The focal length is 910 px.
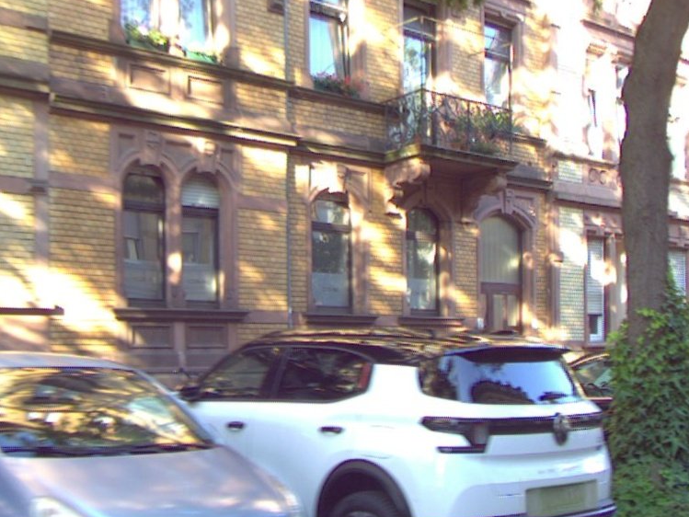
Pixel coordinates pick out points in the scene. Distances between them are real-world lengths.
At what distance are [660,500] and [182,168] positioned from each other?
8027 mm

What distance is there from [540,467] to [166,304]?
25.8 feet

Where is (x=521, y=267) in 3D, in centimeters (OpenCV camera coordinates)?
(339, 21, 1873)

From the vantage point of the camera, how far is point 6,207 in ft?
36.4

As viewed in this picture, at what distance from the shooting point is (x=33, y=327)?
11.2m

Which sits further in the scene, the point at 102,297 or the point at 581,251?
the point at 581,251

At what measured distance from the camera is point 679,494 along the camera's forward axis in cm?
725

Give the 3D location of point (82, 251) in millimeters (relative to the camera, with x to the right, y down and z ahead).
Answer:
(-3466, -106, 11765)

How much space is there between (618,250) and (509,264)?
3463 millimetres

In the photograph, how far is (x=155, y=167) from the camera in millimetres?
12897

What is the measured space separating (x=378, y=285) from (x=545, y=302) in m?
4.51

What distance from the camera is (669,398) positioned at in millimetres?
7757

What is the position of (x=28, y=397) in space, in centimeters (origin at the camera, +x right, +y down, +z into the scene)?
(-227, 96, 630)

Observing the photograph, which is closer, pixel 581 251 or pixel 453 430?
pixel 453 430

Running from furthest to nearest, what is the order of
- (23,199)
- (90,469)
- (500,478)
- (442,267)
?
1. (442,267)
2. (23,199)
3. (500,478)
4. (90,469)

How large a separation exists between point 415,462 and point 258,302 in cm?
857

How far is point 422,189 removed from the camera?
54.3ft

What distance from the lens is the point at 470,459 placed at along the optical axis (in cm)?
525

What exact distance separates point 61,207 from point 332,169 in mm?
4966

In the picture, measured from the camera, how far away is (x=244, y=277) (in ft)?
44.5

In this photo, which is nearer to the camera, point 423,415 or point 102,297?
point 423,415

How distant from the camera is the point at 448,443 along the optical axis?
17.4 feet

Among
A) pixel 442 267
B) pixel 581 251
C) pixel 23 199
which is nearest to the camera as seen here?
pixel 23 199
